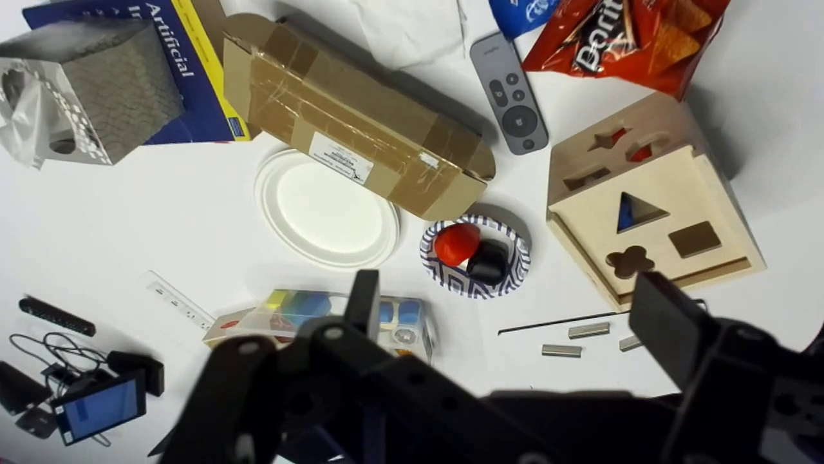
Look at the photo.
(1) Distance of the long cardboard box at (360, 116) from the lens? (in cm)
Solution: about 49.0 centimeters
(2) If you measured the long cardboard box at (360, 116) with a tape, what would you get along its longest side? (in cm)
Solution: about 30.3 centimeters
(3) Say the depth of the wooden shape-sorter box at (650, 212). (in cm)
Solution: about 43.8 centimeters
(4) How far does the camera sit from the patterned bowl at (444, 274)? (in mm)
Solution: about 684 millimeters
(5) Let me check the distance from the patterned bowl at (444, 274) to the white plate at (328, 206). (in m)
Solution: about 0.196 meters
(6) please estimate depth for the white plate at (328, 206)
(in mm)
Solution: about 692 millimeters
